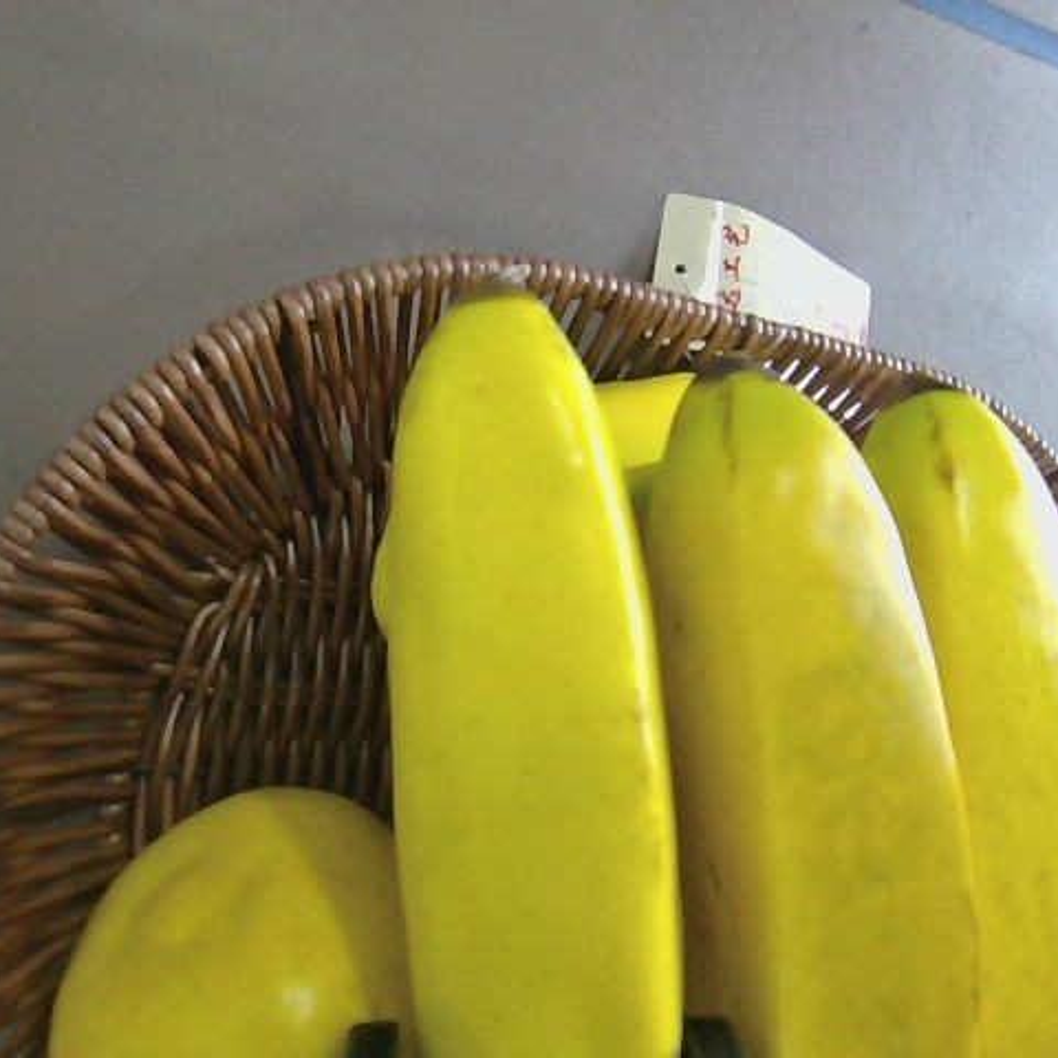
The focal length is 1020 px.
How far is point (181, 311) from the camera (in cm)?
21.7
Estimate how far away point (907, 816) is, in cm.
14.6
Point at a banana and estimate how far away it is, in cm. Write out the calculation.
Pixel: (532, 770)
Opposite edges: (390, 688), (656, 663)
Apparent span = sqrt((656 - 390)**2 + (688 - 663)**2) = 267 px
True span ~ 3.6 cm
Distance = focal length * true span / apparent span = 1020 * 3.6 / 267 = 13.8 cm
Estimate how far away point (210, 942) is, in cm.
14.8
